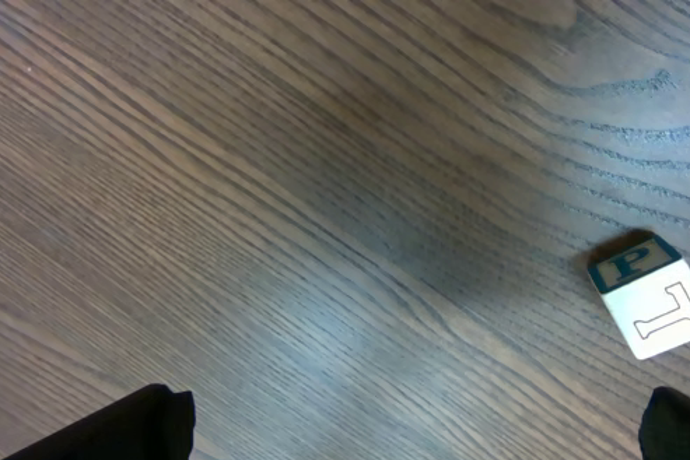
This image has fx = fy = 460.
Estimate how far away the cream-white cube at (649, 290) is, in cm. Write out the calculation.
True size ≈ 3.8 cm
Edges: (628, 250), (678, 345)
Apparent size = √((678 - 628)² + (345 - 250)²) = 107 px
Distance = focal length · true size / apparent size = 460 · 3.8 / 107 = 16.3 cm
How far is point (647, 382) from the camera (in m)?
0.200
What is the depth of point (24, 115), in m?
0.219
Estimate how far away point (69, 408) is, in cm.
28.2
